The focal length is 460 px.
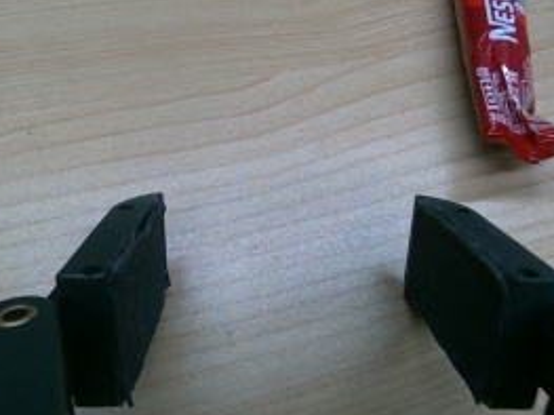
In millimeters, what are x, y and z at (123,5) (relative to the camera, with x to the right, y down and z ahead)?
(-53, -70, 153)

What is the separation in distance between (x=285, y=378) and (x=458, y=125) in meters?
0.09

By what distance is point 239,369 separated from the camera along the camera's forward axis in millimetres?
98

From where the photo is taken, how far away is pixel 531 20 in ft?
0.54

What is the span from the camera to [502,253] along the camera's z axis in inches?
2.82

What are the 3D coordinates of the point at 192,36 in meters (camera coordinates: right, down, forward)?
(-0.028, -0.056, 0.148)

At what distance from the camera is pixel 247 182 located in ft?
0.40

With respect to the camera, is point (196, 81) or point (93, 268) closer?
point (93, 268)

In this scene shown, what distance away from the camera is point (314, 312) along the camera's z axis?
0.347 ft

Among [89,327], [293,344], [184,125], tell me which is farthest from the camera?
[184,125]

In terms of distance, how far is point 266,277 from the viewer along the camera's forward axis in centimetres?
10.9

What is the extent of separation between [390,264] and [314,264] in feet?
0.06

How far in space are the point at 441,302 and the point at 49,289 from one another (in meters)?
0.08

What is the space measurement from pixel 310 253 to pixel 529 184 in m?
0.07

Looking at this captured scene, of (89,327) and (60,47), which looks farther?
(60,47)

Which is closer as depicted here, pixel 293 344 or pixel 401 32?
pixel 293 344

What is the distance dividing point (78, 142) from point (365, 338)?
0.09m

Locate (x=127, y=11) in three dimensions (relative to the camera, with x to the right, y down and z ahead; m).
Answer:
(-0.051, -0.067, 0.151)

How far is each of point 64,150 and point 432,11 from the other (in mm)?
131

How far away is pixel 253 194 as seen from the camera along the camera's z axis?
0.12 m

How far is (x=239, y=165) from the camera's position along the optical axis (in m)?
0.12

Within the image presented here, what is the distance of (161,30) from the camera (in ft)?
0.49

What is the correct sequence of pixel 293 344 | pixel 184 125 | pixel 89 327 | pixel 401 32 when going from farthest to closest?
pixel 401 32, pixel 184 125, pixel 293 344, pixel 89 327
